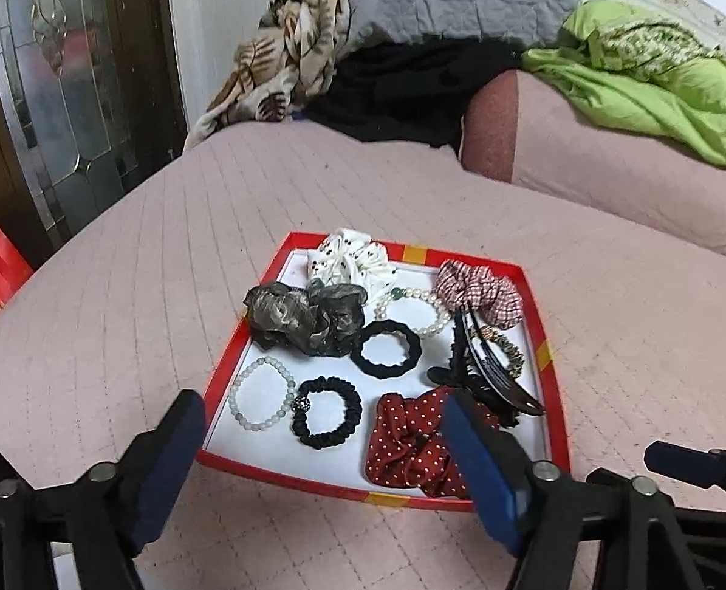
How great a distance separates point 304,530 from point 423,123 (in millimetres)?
736

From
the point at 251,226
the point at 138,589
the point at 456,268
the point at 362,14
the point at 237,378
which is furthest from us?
the point at 362,14

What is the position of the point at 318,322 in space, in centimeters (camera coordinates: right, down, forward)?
(-3.4, 2.1, 27.8)

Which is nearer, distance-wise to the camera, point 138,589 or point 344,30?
point 138,589

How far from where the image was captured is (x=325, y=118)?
749mm

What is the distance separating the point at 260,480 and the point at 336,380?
96 millimetres

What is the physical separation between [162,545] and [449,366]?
26.6cm

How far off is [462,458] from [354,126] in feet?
2.406

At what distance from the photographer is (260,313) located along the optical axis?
0.883 feet

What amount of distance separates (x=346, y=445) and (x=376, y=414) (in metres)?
0.032

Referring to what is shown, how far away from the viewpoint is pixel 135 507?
2.24 inches

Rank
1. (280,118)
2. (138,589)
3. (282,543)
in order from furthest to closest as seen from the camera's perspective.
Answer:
(280,118) > (282,543) > (138,589)

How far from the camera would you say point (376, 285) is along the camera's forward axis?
0.362 meters

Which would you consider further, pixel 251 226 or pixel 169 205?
pixel 169 205

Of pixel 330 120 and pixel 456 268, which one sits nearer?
pixel 456 268

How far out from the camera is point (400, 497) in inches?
7.94

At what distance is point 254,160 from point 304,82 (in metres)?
0.259

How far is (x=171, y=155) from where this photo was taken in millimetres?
1013

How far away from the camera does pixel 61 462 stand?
0.214m

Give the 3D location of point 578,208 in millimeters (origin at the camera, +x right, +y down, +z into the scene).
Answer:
(404, -158, 599)

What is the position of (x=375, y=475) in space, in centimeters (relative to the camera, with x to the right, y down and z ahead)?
(1.0, 11.9, 22.7)

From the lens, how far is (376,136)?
0.690m

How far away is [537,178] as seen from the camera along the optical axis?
651mm
